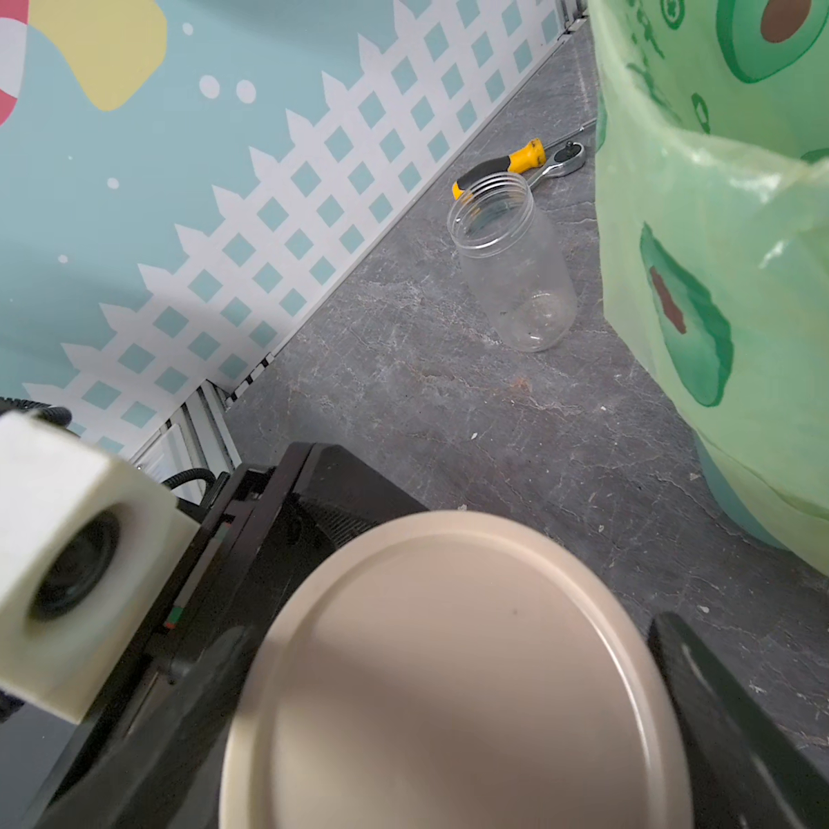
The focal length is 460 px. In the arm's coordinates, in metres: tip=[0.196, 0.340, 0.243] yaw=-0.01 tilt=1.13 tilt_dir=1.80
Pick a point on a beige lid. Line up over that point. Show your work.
Beige lid: pixel (454, 689)
Going straight down, the gripper lands at: (444, 666)
Error right in the picture ≈ 0.009 m
Error up in the picture ≈ -0.005 m
Picture right, in the arm's axes = (cos(yaw), sin(yaw)) = (cos(-0.01), sin(-0.01)) = (1.000, -0.010)
Picture up, in the arm's axes = (-sin(yaw), cos(yaw)) = (0.010, 1.000)
Move = error right × picture right + error up × picture up = 0.009 × (1.000, -0.010) + (-0.005) × (0.010, 1.000) = (0.009, -0.005) m
Goal = tip + move = (0.196, 0.340) + (0.009, -0.005) = (0.205, 0.335) m
Length of the move = √(0.009² + (-0.005)²) = 0.010 m
Lined up already (within 0.02 m)? 0.010 < 0.02, so yes
